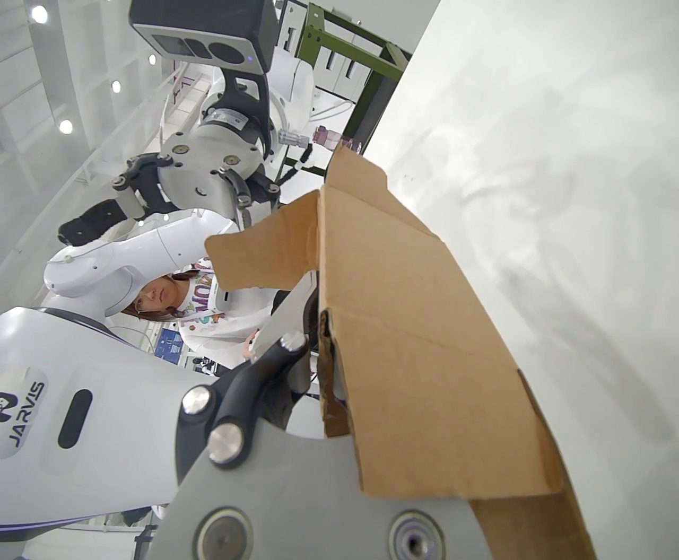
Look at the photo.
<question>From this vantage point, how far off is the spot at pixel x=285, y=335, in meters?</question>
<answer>0.08 m</answer>
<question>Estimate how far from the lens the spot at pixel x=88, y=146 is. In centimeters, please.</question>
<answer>407 cm</answer>
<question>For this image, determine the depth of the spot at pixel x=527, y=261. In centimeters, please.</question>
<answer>21 cm</answer>
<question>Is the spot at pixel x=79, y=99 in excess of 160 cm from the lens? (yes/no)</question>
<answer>Yes</answer>
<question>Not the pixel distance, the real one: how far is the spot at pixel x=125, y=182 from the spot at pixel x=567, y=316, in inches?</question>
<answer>13 in</answer>
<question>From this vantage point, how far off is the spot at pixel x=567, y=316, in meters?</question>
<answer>0.17 m</answer>
